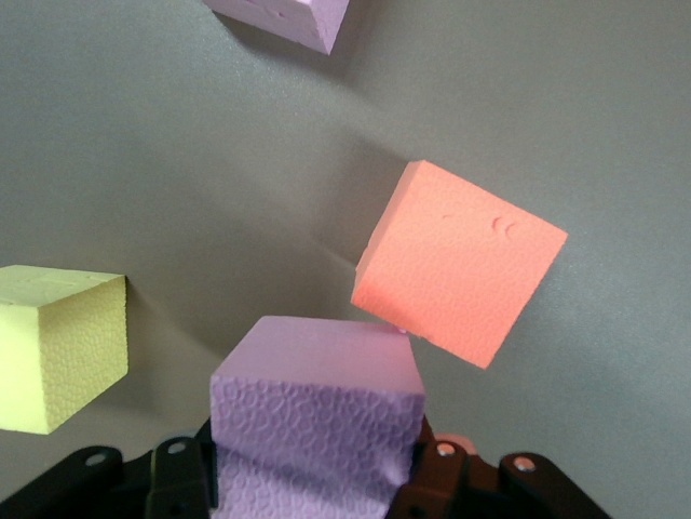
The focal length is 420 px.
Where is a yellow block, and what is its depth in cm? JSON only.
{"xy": [56, 346], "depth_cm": 18.4}
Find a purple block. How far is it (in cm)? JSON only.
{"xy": [315, 416], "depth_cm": 12.2}
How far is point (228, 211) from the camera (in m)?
0.218
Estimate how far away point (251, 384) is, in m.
0.120
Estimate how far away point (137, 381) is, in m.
0.243
